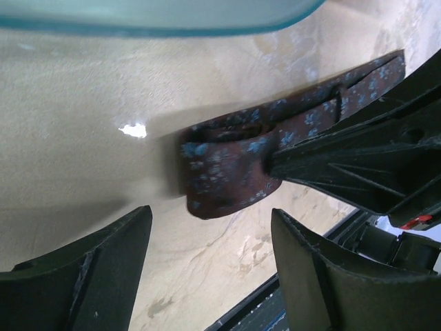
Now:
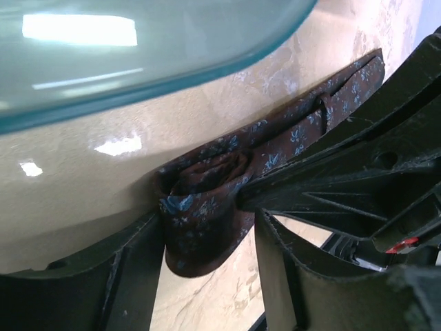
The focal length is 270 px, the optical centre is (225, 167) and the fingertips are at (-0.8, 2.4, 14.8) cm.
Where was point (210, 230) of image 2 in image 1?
[221, 177]
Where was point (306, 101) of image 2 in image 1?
[323, 89]
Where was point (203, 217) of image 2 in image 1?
[216, 164]
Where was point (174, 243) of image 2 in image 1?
[191, 184]
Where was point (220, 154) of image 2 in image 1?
[243, 124]
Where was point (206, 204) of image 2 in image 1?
[220, 153]
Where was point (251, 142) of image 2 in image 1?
[271, 118]
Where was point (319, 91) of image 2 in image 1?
[337, 81]
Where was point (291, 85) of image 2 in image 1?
[311, 73]
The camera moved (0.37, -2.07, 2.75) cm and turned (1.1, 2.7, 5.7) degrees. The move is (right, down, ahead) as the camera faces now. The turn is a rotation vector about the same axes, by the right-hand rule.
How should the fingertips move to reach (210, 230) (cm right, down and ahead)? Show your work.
In image 1: (221, 177)
Lens distortion: small
Without the rotation = (221, 177) rotated by (-1.1, -2.7, -5.7) degrees = (210, 183)
Parallax in y = 183 - 230 = -47 px
Pixels from centre = 183 - 167 = 16 px
Depth = (focal length × move down - pixels from centre × move ahead) / parallax = (270 × (-2.07) - 16 × 2.75) / (-47) = (-558.9 - 44) / (-47) = -602.9 / (-47) = 12.8 cm
Right of the camera = (x - centre x) × depth / focal length = (210 - 225) × 12.8 / 270 = -0.7 cm
Down from the camera = (y - centre y) × depth / focal length = (230 - 167) × 12.8 / 270 = 3.0 cm
Offset = (right, down, depth) - fingertips = (-0.7, 3.0, 12.8) - (-0.8, 2.4, 14.8) = (0.1, 0.6, -2.0) cm
If I closed now, would that point be between the fingertips? maybe
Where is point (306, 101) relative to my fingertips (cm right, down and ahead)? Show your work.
In image 1: (323, 89)
Lens distortion: small
Without the rotation = (323, 89) rotated by (-1.1, -2.7, -5.7) degrees = (301, 87)
Parallax in y = 87 - 101 = -14 px
Pixels from centre = 87 - 167 = -80 px
Depth = (focal length × move down - pixels from centre × move ahead) / parallax = (270 × (-2.07) - (-80) × 2.75) / (-14) = (-558.9 - (-220)) / (-14) = -338.9 / (-14) = 24.2 cm
Right of the camera = (x - centre x) × depth / focal length = (306 - 225) × 24.2 / 270 = 7.3 cm
Down from the camera = (y - centre y) × depth / focal length = (101 - 167) × 24.2 / 270 = -5.9 cm
Offset = (right, down, depth) - fingertips = (7.3, -5.9, 24.2) - (-0.8, 2.4, 14.8) = (8.1, -8.3, 9.4) cm
If I closed now, would that point be between the fingertips? no
